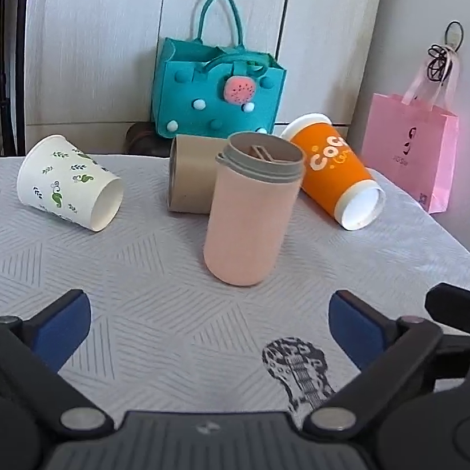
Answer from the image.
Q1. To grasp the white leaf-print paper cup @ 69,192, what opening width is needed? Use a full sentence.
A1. The white leaf-print paper cup @ 69,192 is approximately 6.2 cm in width.

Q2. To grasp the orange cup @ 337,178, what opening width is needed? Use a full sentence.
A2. The orange cup @ 337,178 is approximately 7.3 cm in width.

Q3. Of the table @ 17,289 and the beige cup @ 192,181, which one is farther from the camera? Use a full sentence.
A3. Of the beige cup @ 192,181 and the table @ 17,289, the one with the larger depth is the beige cup.

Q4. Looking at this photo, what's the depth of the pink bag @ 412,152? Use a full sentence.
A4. The distance from the camera to the pink bag @ 412,152 is 102.5 cm.

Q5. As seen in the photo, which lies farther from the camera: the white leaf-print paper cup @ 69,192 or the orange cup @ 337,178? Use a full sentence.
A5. Of the white leaf-print paper cup @ 69,192 and the orange cup @ 337,178, the more remote from the camera is the orange cup.

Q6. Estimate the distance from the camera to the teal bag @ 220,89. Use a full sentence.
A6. The z-distance from the camera to the teal bag @ 220,89 is 93.4 cm.

